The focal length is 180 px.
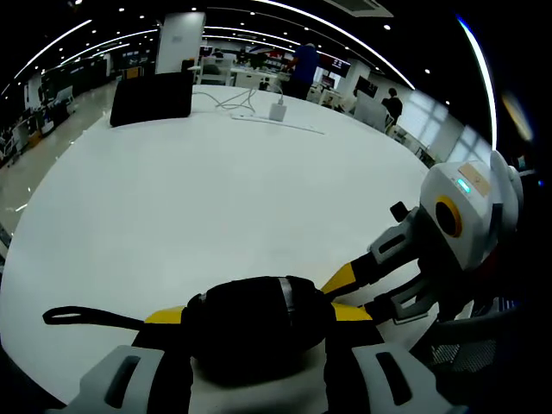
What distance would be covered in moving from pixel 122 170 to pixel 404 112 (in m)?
5.922

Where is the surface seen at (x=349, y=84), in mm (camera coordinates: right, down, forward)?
(2250, -3616, 3627)

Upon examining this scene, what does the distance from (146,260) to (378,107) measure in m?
2.015

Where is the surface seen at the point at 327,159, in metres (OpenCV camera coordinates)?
(0.134, -0.131, 0.376)

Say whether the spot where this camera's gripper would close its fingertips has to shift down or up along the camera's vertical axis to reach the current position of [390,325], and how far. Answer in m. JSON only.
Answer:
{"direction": "down", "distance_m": 0.071}

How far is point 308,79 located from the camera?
222.7 centimetres

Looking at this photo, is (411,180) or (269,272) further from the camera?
(411,180)

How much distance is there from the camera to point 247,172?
0.891 feet

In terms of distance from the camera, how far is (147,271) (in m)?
0.142

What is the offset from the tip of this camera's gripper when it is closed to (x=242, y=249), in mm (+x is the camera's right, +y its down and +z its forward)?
(-28, -26, 69)

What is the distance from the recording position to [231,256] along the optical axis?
0.176 m

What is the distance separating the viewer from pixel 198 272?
0.515 ft

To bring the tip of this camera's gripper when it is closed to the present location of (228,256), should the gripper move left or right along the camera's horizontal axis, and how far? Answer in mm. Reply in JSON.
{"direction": "left", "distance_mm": 42}

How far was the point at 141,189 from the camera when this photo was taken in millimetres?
200

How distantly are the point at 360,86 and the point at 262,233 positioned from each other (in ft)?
15.497

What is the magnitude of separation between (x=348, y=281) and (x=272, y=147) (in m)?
0.285

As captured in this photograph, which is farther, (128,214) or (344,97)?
(344,97)

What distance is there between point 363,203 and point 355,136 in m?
0.469

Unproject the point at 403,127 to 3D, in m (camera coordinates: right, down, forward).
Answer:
(3.752, -2.504, 3.539)

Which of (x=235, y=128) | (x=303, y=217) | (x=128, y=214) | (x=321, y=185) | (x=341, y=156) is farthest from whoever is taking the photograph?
(x=341, y=156)

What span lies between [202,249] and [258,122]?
38.5 cm

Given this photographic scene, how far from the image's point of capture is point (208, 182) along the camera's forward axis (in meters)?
0.237

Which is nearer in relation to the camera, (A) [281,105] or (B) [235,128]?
(B) [235,128]

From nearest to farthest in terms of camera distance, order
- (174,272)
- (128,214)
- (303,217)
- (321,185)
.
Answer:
(174,272)
(128,214)
(303,217)
(321,185)

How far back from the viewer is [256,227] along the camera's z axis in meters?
0.207

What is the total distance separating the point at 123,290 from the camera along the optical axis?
121 millimetres

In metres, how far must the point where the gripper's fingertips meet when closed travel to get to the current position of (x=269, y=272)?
0.059
